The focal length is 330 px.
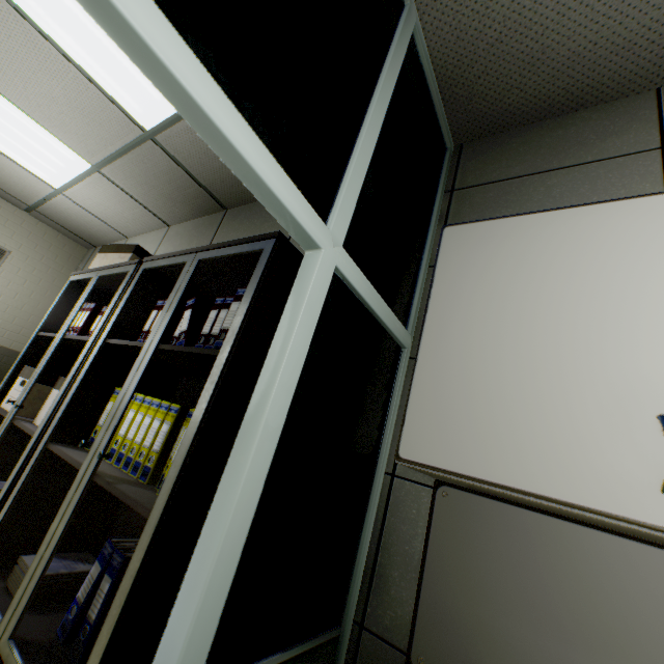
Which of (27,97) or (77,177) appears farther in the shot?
(77,177)

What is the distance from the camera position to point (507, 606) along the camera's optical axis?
954 millimetres

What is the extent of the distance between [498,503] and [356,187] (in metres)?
1.12

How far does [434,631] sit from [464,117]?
222 cm

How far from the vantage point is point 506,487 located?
737 millimetres

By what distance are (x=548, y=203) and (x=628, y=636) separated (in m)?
1.48

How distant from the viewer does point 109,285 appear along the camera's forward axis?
2578 millimetres

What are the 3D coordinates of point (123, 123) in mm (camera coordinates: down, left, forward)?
(-1562, 1562, 2492)

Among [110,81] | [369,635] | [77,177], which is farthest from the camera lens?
[77,177]

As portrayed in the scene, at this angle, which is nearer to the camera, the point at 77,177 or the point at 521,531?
the point at 521,531

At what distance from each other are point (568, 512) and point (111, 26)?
128 centimetres

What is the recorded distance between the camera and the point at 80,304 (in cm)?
219

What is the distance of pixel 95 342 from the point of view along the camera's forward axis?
1819mm

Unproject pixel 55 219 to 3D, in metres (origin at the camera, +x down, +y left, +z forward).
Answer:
(-1.48, 3.64, 4.37)

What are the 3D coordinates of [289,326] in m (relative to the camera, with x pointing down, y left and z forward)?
(-0.01, 0.11, 0.87)

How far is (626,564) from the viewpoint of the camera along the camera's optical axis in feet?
2.87

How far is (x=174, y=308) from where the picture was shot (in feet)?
4.91

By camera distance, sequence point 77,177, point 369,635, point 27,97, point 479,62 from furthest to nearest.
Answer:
point 77,177, point 27,97, point 479,62, point 369,635

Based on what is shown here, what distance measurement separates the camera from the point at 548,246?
93cm

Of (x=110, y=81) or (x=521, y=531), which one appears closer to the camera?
(x=521, y=531)

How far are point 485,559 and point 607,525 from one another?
37 cm

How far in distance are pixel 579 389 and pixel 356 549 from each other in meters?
0.92

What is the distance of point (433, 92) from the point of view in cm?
165
